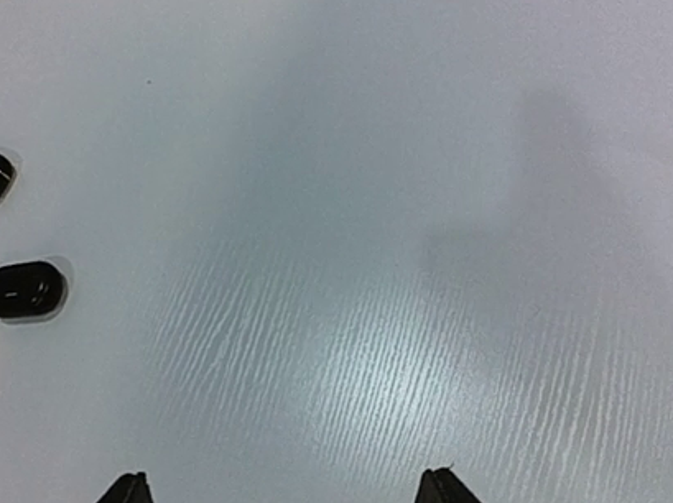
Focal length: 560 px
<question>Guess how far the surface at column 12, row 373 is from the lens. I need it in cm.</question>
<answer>Roughly 34.4 centimeters.</answer>
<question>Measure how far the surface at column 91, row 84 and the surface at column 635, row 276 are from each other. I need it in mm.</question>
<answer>Somewhere around 445 millimeters.</answer>
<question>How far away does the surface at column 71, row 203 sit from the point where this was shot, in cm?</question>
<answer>39.1 centimeters from the camera.</answer>
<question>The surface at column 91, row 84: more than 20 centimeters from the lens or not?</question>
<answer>Yep.</answer>
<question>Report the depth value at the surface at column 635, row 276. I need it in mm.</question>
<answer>Estimated at 314 millimeters.</answer>
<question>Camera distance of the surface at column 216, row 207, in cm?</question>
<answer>37.1 centimeters or so.</answer>
